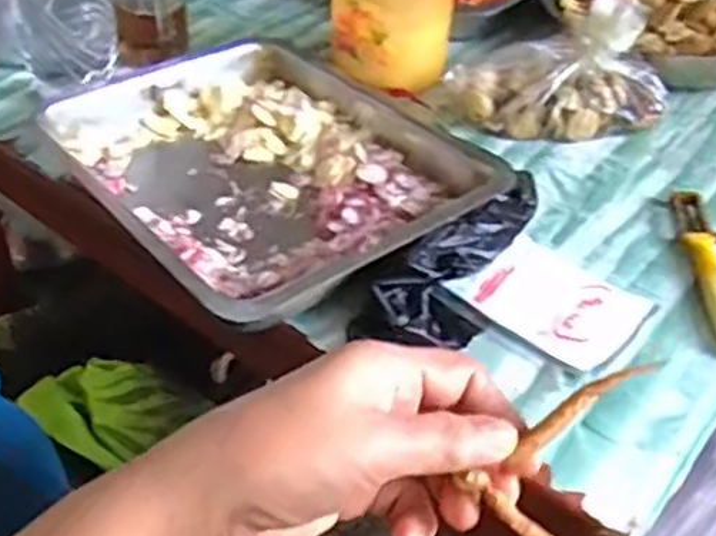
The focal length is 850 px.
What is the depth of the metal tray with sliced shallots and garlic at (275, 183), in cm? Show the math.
Edge pixels: (39, 120), (515, 180)
True size ≈ 38.8 cm
Size in the image = √((515 − 39)² + (180 − 120)²) = 480 px
Distance from the camera = focal length × true size / size in the image = 850 × 38.8 / 480 = 68.7 cm
